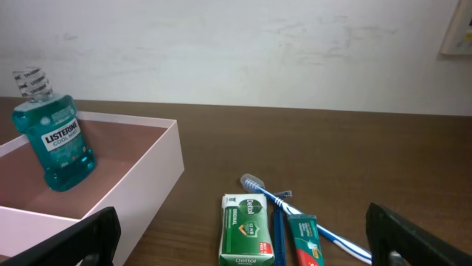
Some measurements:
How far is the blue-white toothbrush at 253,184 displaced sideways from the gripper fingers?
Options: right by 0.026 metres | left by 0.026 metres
right by 0.026 metres

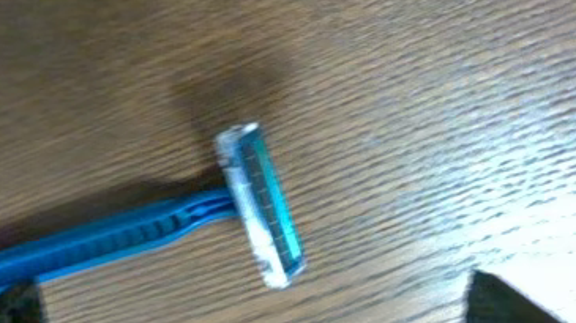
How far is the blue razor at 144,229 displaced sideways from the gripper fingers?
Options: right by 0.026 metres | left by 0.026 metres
left by 0.026 metres

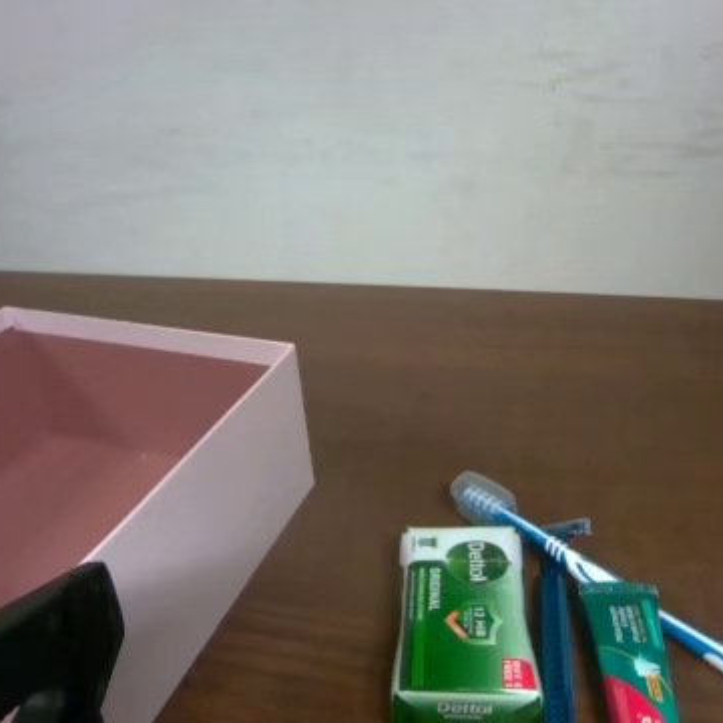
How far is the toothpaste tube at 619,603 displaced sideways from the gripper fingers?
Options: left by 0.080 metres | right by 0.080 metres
right by 0.080 metres

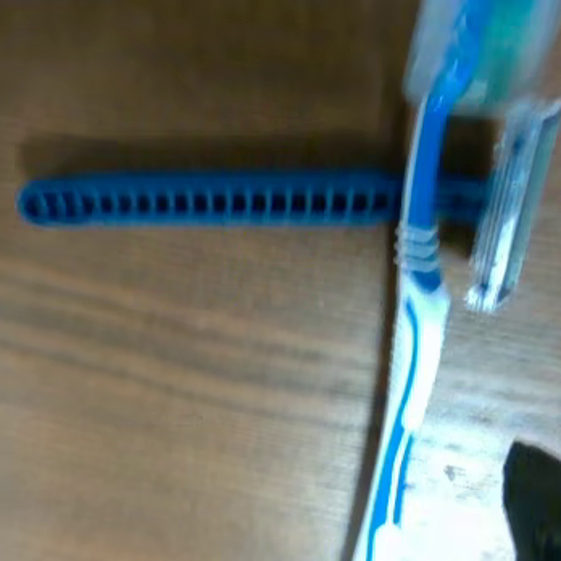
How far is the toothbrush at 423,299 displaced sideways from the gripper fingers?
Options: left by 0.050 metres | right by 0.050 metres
right by 0.050 metres

